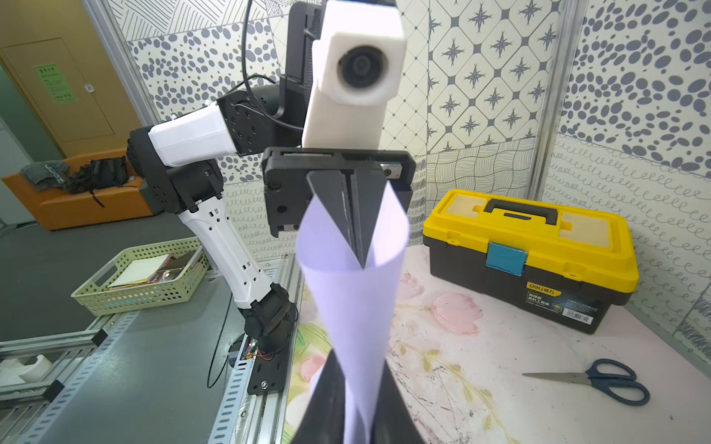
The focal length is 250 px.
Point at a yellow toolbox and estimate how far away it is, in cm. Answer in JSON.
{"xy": [546, 256], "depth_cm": 45.4}
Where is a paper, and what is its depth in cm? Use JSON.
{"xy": [142, 269], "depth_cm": 79.0}
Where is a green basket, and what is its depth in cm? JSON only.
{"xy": [104, 301], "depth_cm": 68.4}
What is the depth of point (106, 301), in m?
0.68
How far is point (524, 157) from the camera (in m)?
0.74
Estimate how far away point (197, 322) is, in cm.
64.2
